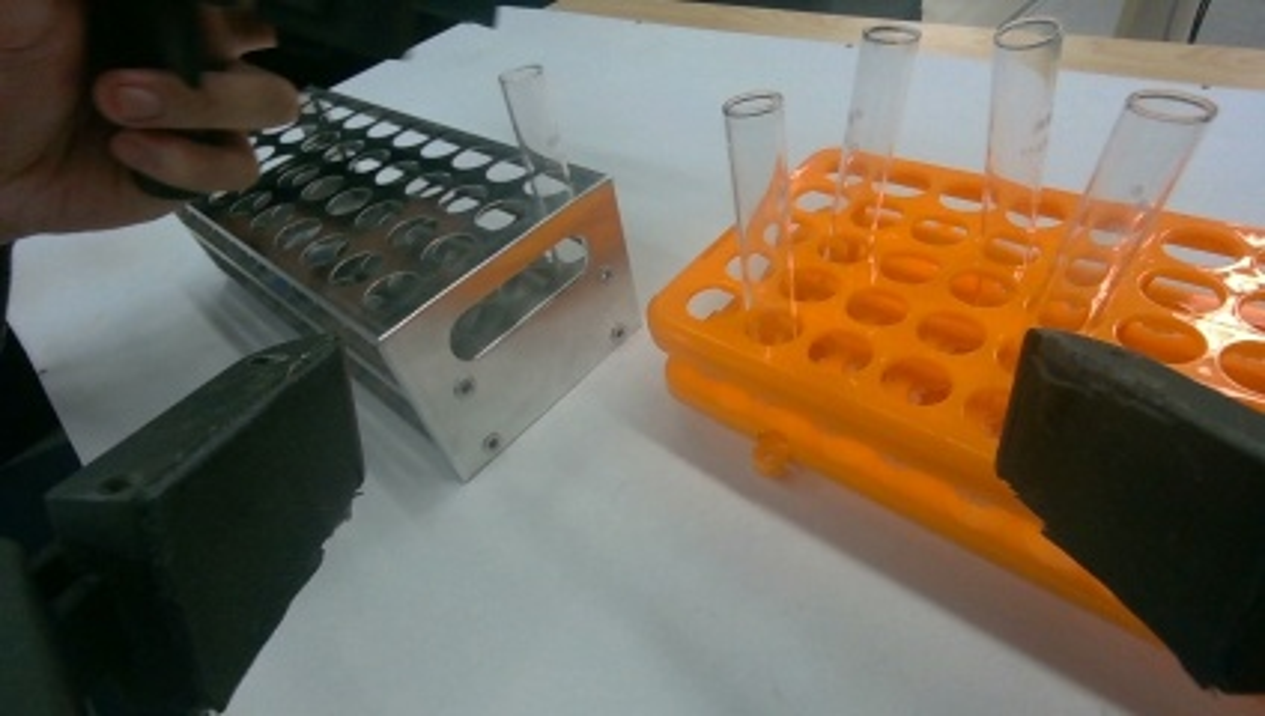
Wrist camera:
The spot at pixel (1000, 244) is 4.9 cm above the table.
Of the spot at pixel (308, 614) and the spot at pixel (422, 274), the spot at pixel (422, 274) is higher.
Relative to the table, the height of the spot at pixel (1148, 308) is 5.0 cm.
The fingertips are 10.4 cm off the table.
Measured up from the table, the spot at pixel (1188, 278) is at 4.7 cm.
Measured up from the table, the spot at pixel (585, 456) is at 0.0 cm.
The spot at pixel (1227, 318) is 4.9 cm above the table.
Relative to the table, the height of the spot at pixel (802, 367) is 4.9 cm.
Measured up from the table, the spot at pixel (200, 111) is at 12.8 cm.
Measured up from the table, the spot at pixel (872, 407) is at 4.9 cm.
